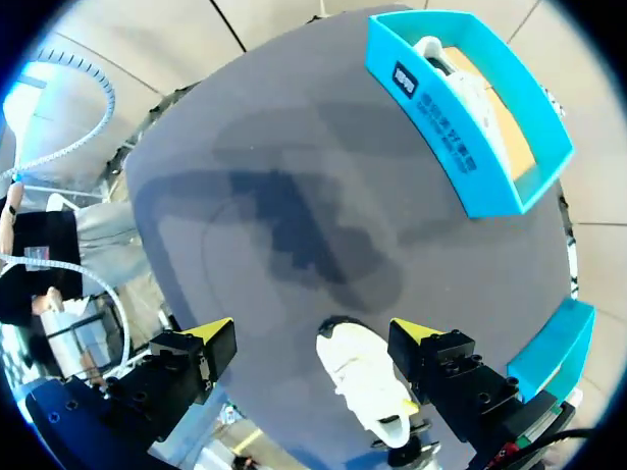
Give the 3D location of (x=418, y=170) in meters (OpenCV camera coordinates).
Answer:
(0.181, -0.112, 0.330)

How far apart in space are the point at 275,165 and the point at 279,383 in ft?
1.424

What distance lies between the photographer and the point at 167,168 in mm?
403

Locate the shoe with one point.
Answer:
[357,375]

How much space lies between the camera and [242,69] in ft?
1.233

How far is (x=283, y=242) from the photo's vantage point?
36.5 centimetres

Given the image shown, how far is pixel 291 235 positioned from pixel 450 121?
31.4 cm

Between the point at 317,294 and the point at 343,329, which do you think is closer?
the point at 343,329

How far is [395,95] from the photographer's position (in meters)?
0.319

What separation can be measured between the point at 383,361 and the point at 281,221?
0.292 meters

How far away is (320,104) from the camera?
0.352 meters

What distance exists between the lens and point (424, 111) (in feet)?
0.897

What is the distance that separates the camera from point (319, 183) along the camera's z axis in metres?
0.355

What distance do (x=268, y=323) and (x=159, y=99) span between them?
197.5 centimetres

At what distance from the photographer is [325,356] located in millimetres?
289

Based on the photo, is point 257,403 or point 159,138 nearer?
point 257,403

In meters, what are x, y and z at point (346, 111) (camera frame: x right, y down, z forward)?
(0.059, -0.226, 0.346)

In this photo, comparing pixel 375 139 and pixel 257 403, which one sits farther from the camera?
pixel 257 403
